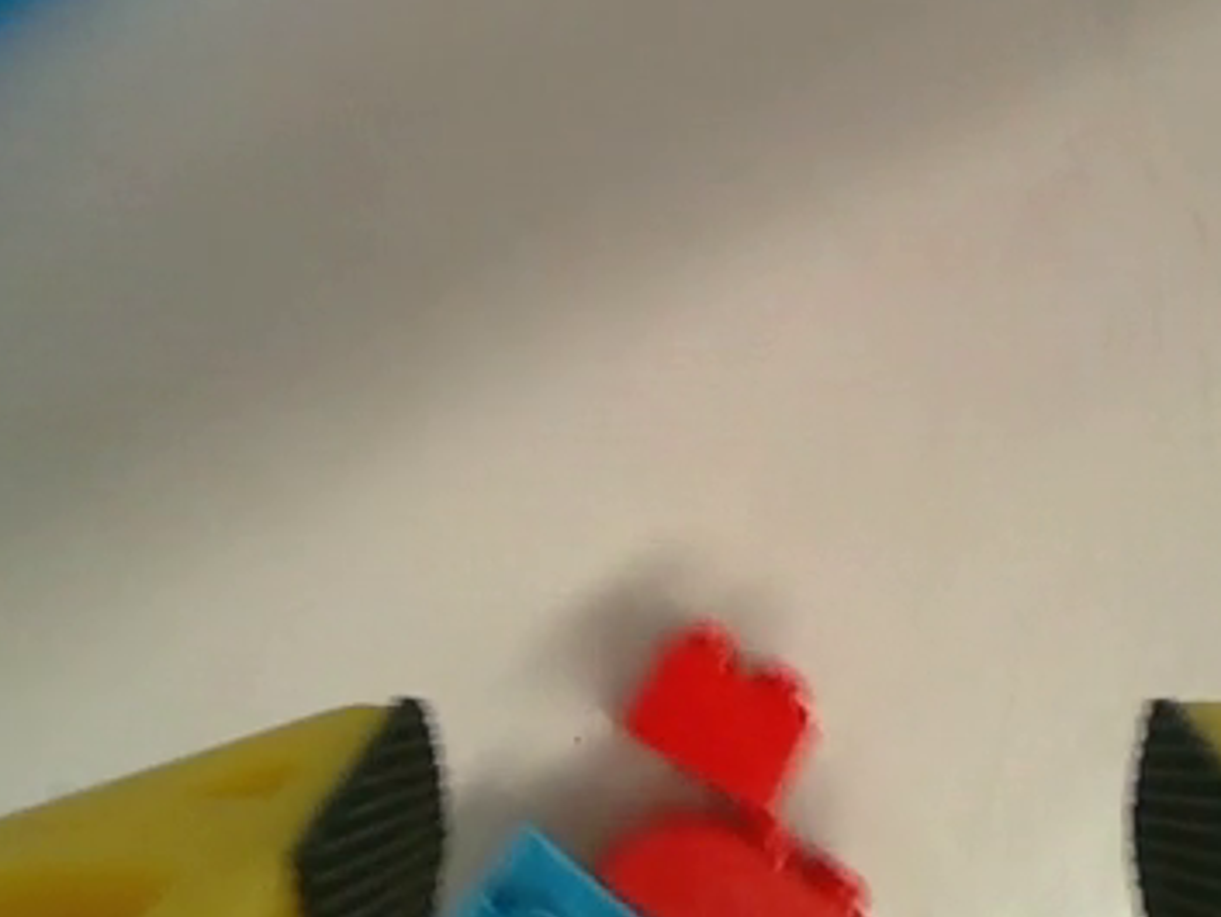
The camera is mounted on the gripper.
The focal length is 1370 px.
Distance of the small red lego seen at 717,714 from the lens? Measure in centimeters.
about 24.8 cm
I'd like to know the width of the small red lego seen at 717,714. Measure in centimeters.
about 3.0 cm
